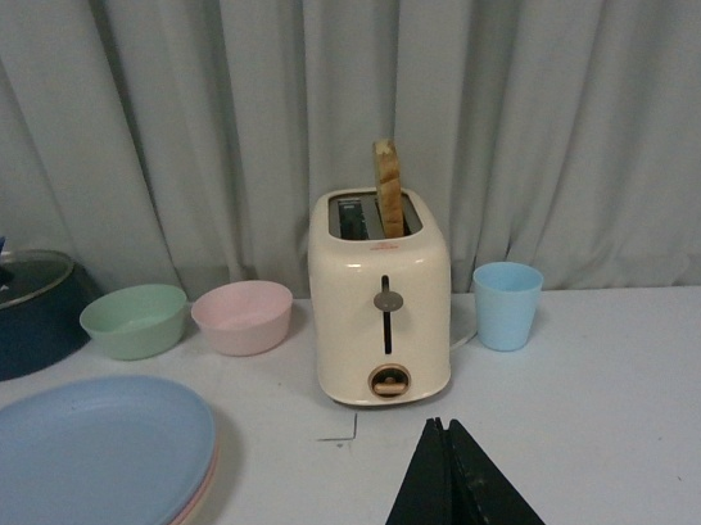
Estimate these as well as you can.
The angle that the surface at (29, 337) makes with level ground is 86 deg.
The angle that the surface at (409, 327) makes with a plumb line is 3 deg.
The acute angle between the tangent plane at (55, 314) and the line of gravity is 4 deg.
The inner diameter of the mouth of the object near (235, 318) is 4.2 inches.
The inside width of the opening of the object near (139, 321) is 4.3 inches.
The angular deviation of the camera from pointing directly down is 66 deg.
